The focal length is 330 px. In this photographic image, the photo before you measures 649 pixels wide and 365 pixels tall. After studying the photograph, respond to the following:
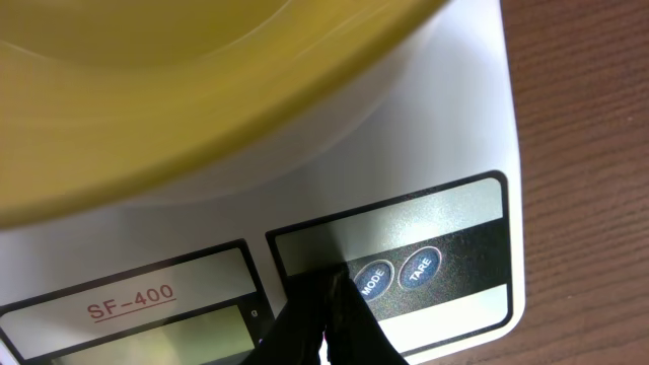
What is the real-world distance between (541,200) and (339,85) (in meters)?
0.088

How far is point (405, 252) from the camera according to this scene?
9.4 cm

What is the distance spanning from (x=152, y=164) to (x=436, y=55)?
0.073 m

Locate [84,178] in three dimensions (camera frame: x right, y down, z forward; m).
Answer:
(-0.056, -0.001, 0.076)

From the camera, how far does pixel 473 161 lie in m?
0.089

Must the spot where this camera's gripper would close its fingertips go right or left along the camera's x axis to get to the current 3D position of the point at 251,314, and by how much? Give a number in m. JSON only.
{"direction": "left", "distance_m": 0.020}

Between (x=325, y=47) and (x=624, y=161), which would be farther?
(x=624, y=161)

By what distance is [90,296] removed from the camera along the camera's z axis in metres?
0.085

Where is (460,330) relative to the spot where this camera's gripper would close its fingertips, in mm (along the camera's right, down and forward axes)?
(44, 14, 10)

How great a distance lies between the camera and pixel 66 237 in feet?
0.264

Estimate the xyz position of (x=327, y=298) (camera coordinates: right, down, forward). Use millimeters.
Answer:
(0, 31, 89)

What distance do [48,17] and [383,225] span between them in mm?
99

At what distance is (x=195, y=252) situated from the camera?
8.6cm

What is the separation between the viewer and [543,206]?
118 millimetres

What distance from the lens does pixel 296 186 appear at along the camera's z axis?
8.4cm

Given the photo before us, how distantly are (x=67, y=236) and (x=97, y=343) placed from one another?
0.032 metres

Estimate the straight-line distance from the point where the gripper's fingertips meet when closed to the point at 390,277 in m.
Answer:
0.021

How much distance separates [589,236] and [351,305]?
10.5 centimetres

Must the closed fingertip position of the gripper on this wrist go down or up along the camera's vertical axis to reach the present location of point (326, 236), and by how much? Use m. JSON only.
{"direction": "up", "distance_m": 0.019}

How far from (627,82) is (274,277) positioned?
13.4 cm

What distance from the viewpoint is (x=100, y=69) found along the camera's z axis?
0.267ft

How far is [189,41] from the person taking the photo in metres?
0.083

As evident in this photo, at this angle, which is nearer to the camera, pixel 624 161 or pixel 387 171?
pixel 387 171

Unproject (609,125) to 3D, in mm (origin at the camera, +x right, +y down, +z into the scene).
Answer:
(100, -20, 115)
